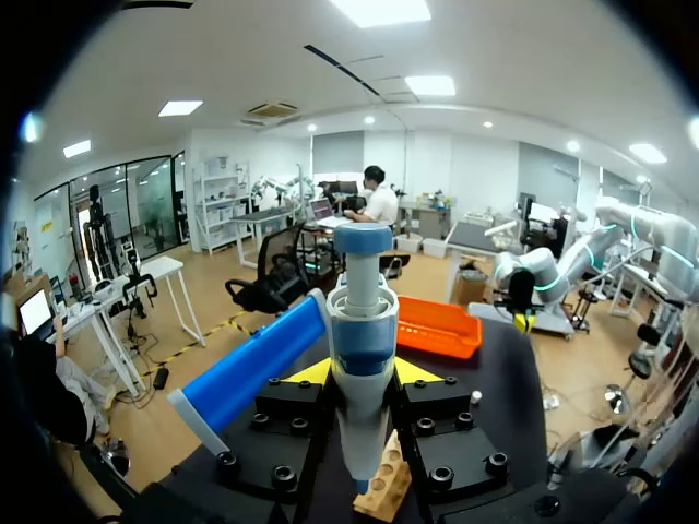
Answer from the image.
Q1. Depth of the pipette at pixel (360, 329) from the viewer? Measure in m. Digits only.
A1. 0.08

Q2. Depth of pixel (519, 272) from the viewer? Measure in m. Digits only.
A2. 0.46

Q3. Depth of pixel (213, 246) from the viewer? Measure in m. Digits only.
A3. 3.79

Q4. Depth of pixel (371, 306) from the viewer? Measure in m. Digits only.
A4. 0.08

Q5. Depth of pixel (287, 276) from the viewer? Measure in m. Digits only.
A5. 1.56

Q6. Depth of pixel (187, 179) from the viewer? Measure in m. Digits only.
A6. 3.32

